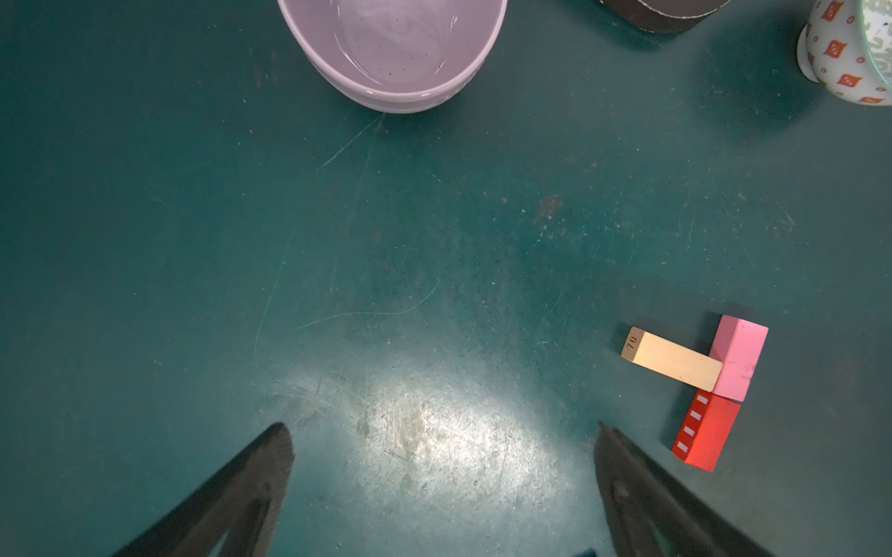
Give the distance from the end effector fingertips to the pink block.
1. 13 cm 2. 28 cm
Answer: 2
